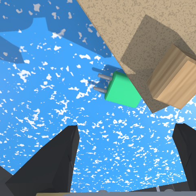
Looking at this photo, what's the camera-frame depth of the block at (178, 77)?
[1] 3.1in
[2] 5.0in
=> [1]
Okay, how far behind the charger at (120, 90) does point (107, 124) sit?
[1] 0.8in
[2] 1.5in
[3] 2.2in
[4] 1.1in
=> [3]
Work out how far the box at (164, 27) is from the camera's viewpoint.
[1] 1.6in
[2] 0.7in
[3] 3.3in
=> [3]
